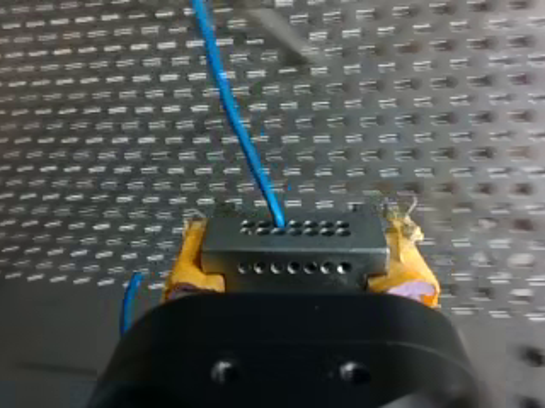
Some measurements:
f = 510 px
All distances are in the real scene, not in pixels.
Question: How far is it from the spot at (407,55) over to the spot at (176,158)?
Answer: 168mm

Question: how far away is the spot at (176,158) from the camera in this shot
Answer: I'd estimate 362mm.

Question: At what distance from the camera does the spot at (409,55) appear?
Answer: About 308mm from the camera.

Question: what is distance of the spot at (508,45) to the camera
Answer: Roughly 291mm from the viewpoint.

